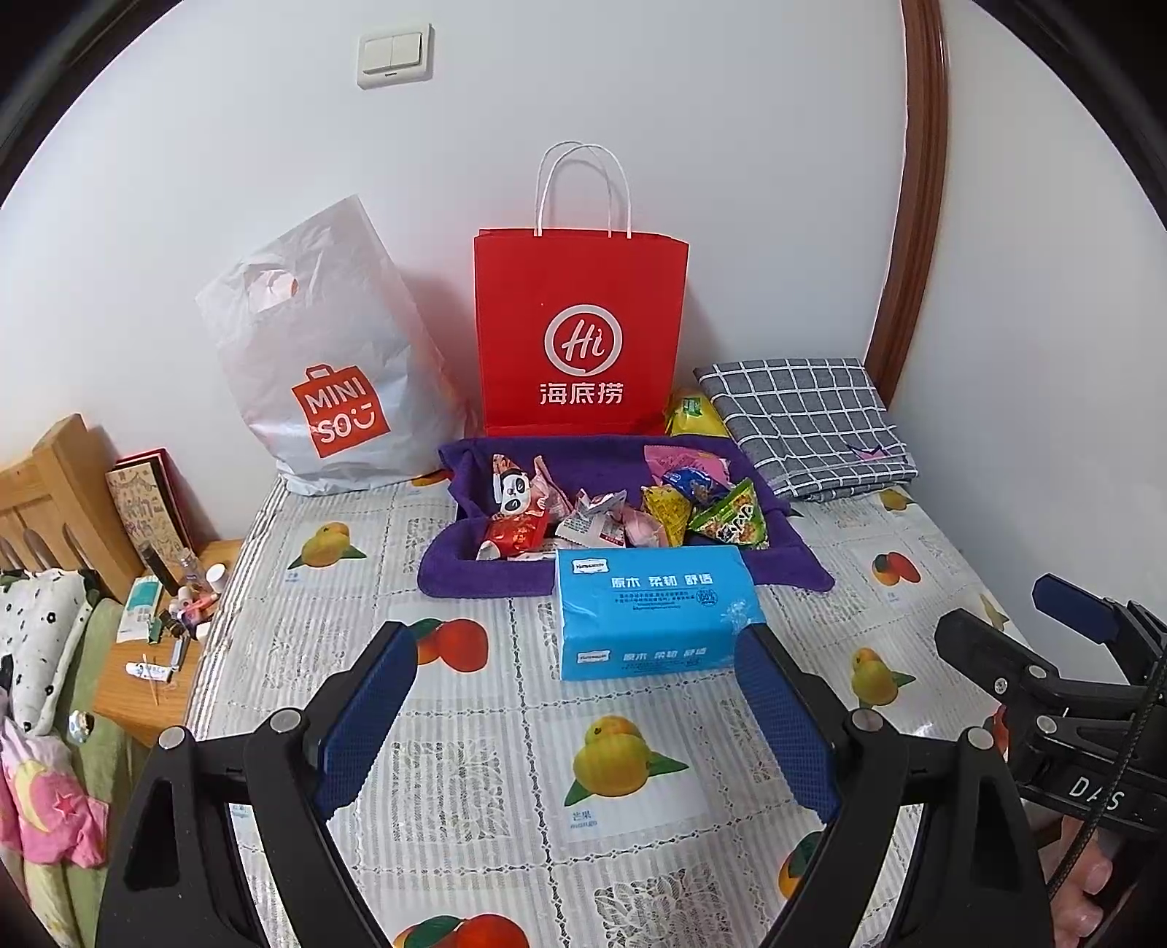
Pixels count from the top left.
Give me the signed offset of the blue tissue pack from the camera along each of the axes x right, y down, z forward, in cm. (4.1, 7.2, 30.7)
